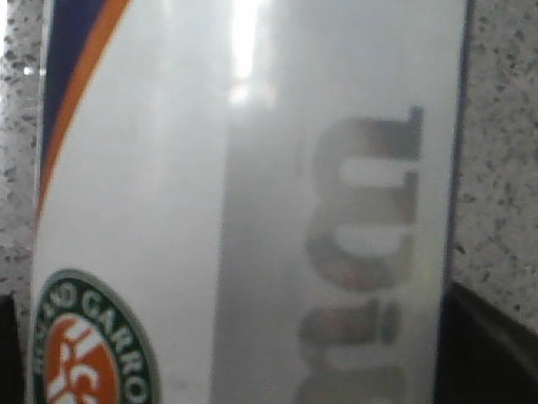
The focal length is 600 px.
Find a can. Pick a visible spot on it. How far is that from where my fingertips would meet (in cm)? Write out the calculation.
Where the fingertips would meet: at (227, 332), depth ≈ 11.7 cm
Can: at (249, 115), depth ≈ 7.2 cm
Ahead = object depth - fingertip depth = 7.2 - 11.7 = -4.5 cm
Right of the fingertips ≈ 0.2 cm
Down from the fingertips ≈ -3.8 cm
Straight-line distance = √(ahead² + right² + down²) = √((-4.5)² + 0.2² + (-3.8)²) = 5.9 cm
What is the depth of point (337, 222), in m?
0.075
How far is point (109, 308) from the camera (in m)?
0.078
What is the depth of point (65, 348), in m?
0.083
